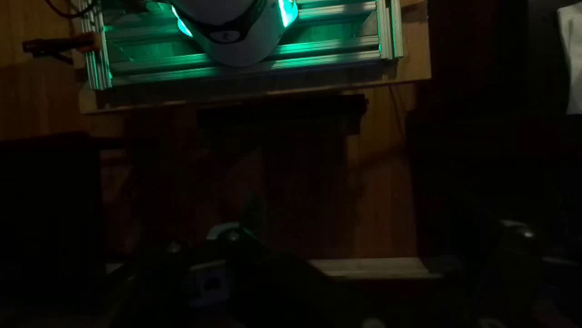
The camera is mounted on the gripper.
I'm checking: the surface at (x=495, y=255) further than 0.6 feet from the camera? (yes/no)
no
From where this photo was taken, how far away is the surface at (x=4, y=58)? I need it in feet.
4.5
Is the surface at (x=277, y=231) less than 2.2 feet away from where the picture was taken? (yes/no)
no
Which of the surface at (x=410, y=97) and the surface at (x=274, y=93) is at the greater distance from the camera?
surface at (x=410, y=97)
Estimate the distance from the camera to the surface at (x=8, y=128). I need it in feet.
4.6
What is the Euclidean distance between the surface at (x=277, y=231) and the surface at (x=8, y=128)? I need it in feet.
3.9
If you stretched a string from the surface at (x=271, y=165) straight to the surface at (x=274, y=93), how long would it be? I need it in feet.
2.7
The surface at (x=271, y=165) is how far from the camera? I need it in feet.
4.2
